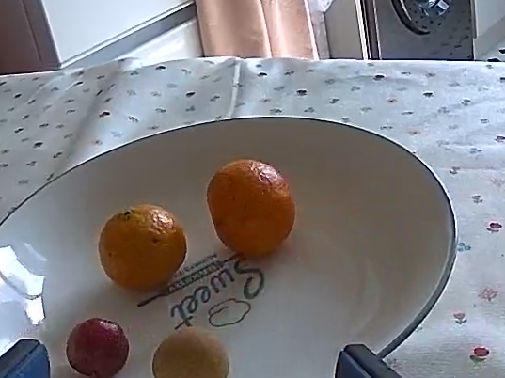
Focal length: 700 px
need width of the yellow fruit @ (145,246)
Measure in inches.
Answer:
roughly 1.6 inches
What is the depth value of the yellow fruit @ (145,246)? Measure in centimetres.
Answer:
roughly 30.3 centimetres
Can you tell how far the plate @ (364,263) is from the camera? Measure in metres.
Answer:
roughly 0.293 metres
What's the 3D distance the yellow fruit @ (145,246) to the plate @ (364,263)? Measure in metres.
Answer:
roughly 0.095 metres
